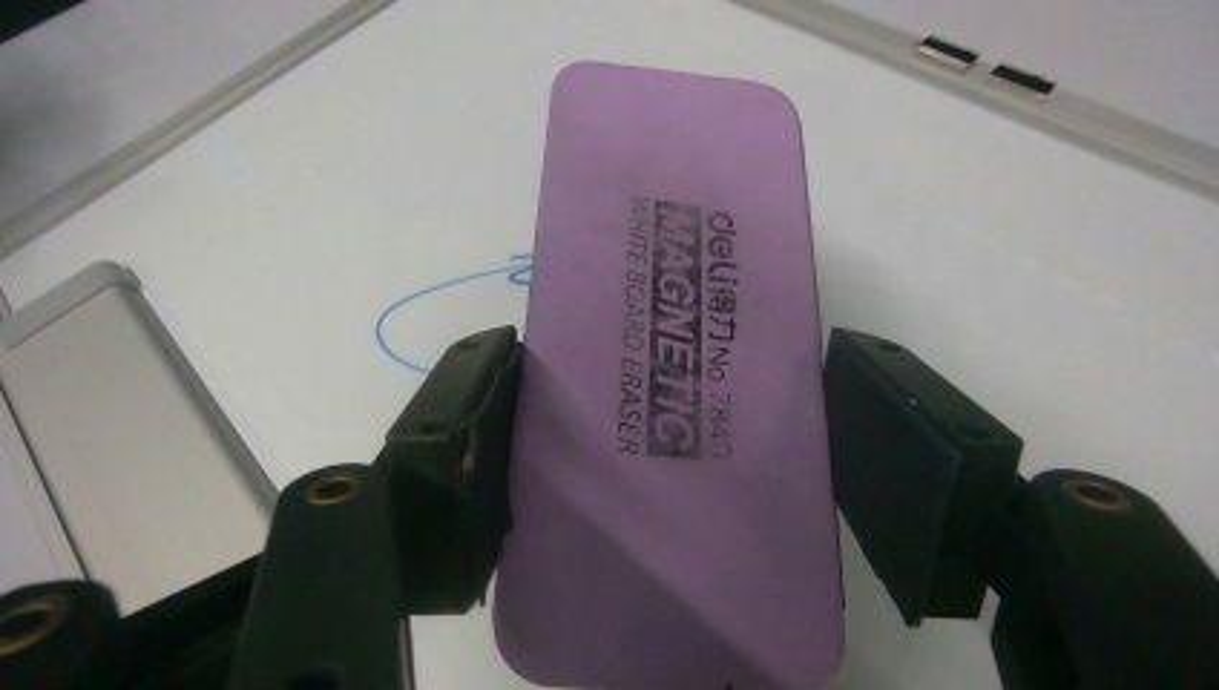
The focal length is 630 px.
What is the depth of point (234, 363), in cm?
19.5
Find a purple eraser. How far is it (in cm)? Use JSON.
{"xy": [671, 585], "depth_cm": 8.2}
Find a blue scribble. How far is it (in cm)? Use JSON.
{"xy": [513, 268], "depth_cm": 19.5}
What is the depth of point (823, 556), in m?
0.085
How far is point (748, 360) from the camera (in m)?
0.093
